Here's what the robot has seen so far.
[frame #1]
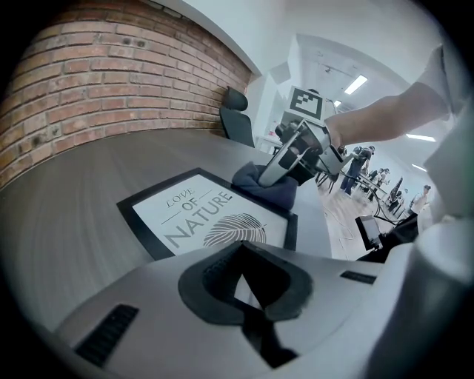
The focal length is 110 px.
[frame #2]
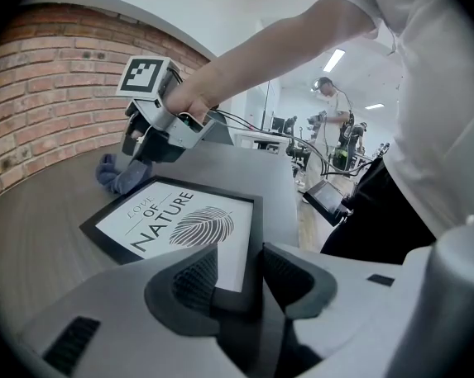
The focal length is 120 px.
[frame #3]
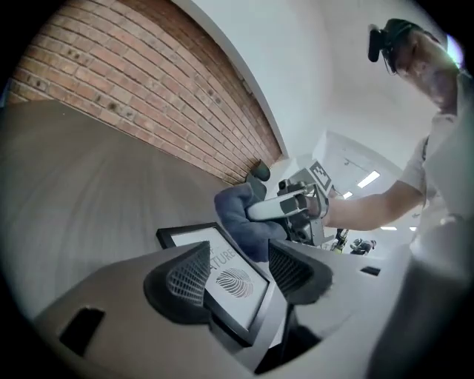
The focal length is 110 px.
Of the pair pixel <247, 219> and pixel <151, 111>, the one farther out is pixel <151, 111>.
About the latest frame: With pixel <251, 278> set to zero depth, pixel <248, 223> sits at -0.047 m.
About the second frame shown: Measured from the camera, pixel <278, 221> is 0.170 m away.
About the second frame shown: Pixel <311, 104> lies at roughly 2.910 m from the camera.
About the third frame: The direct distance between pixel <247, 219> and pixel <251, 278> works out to 0.140 m.
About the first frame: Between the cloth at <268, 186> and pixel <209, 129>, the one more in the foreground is the cloth at <268, 186>.
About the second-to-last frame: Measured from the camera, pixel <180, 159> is 0.342 m away.
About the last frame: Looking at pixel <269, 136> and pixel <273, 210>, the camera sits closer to pixel <273, 210>.
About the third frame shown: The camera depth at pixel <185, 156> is 0.669 m.
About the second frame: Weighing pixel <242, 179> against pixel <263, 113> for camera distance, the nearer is pixel <242, 179>.
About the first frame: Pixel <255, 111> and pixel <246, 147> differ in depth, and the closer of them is pixel <246, 147>.
